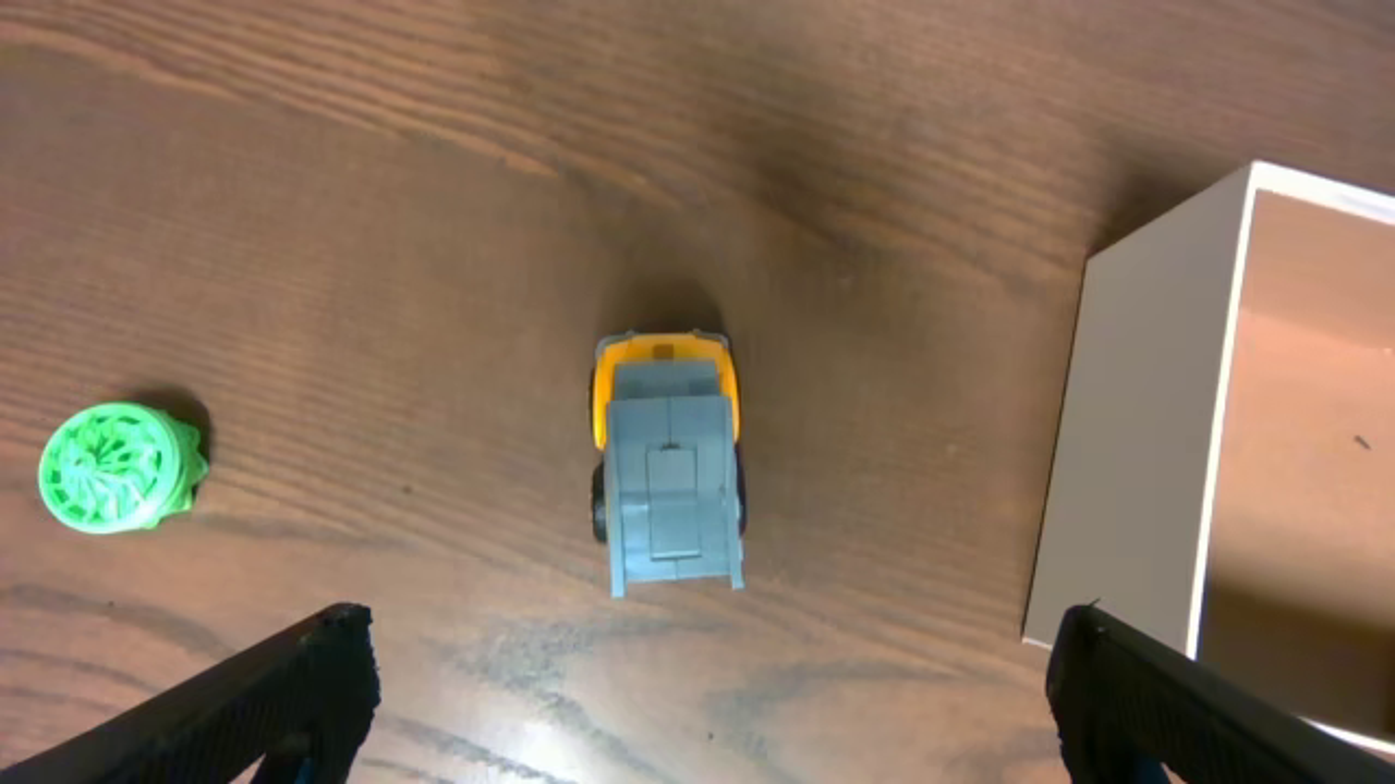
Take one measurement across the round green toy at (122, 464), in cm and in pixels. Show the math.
True span: about 5.1 cm
Opposite edges: (122, 403), (122, 530)
Span in pixels = 530 - 403 = 127 px
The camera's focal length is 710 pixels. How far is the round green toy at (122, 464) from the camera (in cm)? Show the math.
Depth = focal length * true span / span in pixels = 710 * 5.1 / 127 = 28.5 cm
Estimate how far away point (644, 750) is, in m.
0.297
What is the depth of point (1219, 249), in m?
0.251
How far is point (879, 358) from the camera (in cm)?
33.3
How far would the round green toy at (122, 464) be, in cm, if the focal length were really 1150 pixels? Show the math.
Depth = focal length * true span / span in pixels = 1150 * 5.1 / 127 = 46.2 cm
